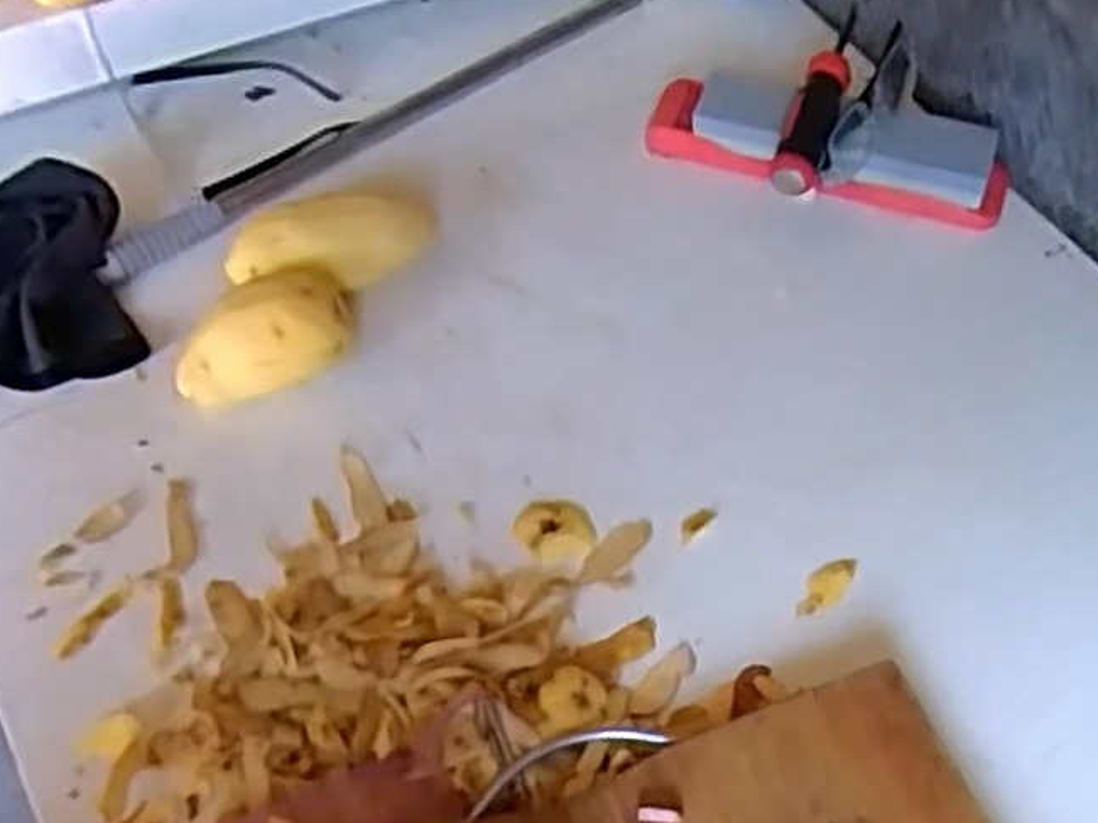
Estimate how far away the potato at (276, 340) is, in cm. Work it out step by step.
Edges: (175, 368), (355, 308)
Actual span ≈ 10.8 cm
Apparent span = sqrt((355 - 175)^2 + (368 - 308)^2) = 190 px
Focal length ≈ 1190 px
Depth = focal length * actual span / apparent span = 1190 * 10.8 / 190 = 67.6 cm
